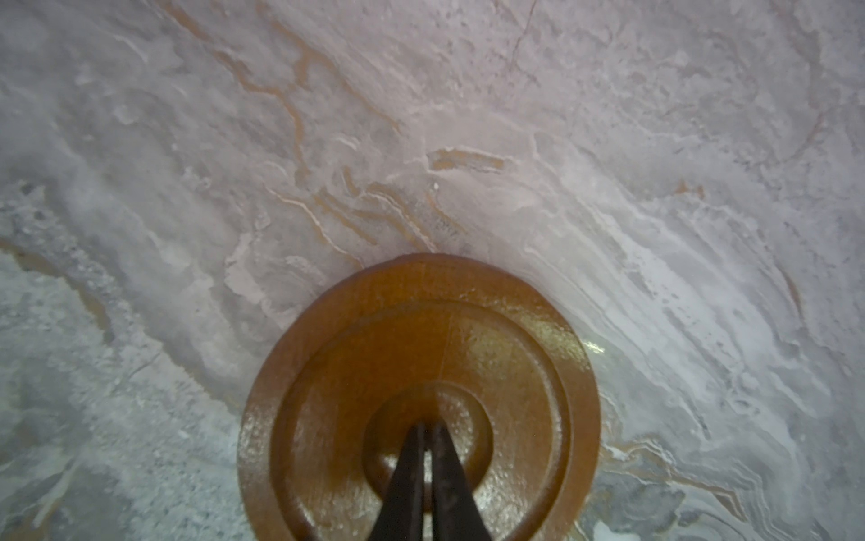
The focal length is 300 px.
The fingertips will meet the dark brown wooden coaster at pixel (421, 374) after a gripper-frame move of 0.1 in to the left, 0.7 in up and 0.3 in forward.
